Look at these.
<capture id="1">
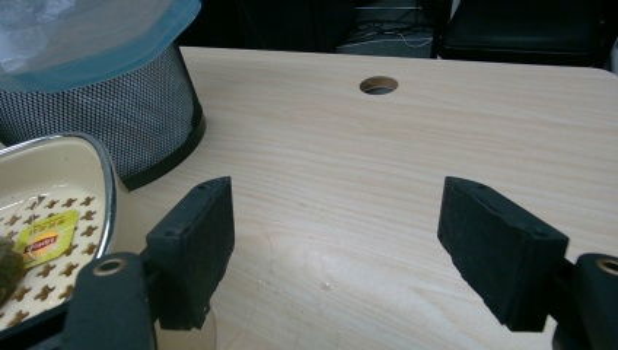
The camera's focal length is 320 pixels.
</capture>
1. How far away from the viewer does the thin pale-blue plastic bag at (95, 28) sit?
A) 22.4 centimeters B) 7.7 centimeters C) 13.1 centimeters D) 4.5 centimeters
A) 22.4 centimeters
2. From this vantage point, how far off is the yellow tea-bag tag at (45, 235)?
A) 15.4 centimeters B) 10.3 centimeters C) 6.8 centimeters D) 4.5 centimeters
A) 15.4 centimeters
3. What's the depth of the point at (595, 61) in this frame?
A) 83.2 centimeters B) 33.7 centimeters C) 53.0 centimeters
A) 83.2 centimeters
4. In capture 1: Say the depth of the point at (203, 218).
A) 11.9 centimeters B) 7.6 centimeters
B) 7.6 centimeters
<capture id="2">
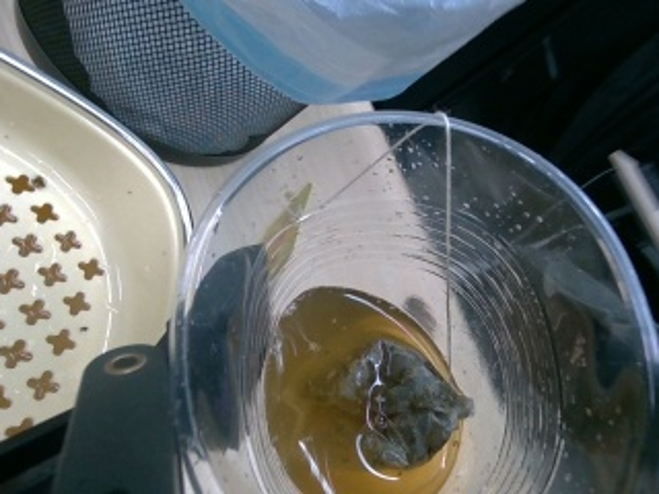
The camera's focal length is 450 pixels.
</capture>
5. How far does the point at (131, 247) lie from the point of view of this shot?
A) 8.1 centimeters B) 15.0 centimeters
B) 15.0 centimeters
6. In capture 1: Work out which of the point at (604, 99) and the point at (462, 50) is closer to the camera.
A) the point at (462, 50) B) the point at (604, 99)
B) the point at (604, 99)
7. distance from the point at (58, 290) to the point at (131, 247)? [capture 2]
2.4 centimeters
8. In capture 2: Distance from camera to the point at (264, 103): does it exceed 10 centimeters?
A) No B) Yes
B) Yes
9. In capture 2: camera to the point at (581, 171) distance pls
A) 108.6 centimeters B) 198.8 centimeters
B) 198.8 centimeters
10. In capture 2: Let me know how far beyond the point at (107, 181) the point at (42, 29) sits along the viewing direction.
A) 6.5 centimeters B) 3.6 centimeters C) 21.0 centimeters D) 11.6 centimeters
D) 11.6 centimeters
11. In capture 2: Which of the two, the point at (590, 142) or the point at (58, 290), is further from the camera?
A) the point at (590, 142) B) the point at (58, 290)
A) the point at (590, 142)
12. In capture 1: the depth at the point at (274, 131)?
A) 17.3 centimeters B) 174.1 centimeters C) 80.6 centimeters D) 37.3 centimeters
D) 37.3 centimeters
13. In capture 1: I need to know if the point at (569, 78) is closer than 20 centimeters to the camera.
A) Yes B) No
B) No
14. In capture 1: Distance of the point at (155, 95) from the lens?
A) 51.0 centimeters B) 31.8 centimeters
B) 31.8 centimeters
